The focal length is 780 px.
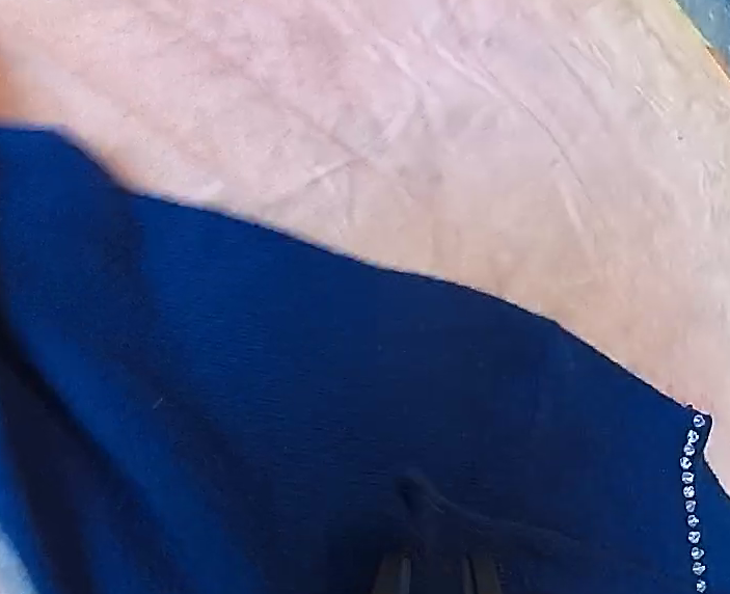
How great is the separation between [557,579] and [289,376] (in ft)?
0.342

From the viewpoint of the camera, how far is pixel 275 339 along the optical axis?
0.670ft

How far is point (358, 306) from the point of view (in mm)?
224

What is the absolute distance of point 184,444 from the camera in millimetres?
172

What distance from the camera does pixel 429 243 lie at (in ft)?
0.881

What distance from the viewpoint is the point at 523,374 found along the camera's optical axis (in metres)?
0.253

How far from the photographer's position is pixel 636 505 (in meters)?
0.264

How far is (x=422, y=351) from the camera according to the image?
23.1 centimetres

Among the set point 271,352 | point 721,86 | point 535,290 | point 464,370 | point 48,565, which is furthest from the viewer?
point 721,86

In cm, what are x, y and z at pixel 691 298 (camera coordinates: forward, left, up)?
(37.1, -16.4, 0.2)

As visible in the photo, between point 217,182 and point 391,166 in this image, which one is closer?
point 217,182

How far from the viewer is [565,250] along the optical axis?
317 mm

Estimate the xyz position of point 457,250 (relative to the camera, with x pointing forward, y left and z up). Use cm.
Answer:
(27.6, -3.3, 1.7)

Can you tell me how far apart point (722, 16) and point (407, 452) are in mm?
724

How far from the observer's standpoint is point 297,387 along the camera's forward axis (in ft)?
0.663

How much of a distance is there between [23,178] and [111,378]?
2.04 inches

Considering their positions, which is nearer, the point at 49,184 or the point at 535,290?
the point at 49,184

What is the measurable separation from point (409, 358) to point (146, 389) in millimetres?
84

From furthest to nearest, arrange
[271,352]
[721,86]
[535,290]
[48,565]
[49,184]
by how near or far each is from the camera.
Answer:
1. [721,86]
2. [535,290]
3. [271,352]
4. [49,184]
5. [48,565]

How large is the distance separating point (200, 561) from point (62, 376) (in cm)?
5.1

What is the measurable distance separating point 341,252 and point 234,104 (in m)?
0.059

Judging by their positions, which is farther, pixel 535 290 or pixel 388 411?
pixel 535 290

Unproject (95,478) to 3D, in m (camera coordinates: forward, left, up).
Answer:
(0.158, 0.059, -0.038)
